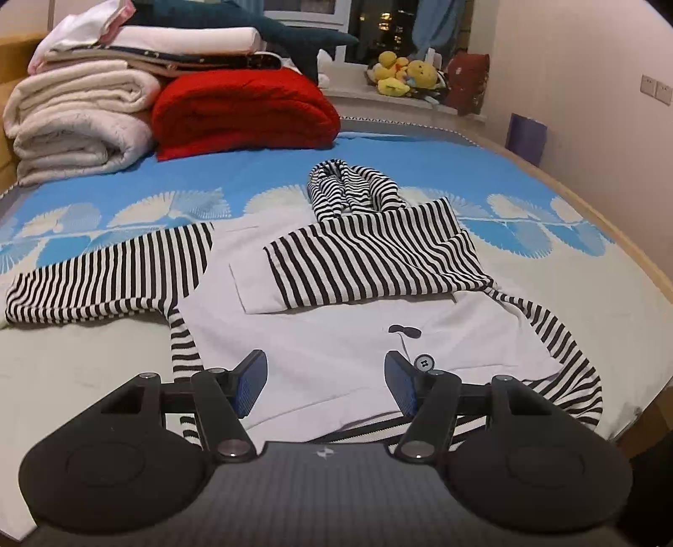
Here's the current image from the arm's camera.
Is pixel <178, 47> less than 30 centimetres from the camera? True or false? False
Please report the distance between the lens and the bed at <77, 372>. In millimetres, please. Its depth is about 274 millimetres.
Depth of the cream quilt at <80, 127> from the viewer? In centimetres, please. About 61.9 centimetres from the camera.
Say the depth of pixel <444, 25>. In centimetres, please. That's 142.1 centimetres.
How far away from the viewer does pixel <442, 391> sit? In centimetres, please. Roughly 8.6 centimetres from the viewpoint.
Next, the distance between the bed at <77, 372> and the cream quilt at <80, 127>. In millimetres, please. Around 787 millimetres, point to point.
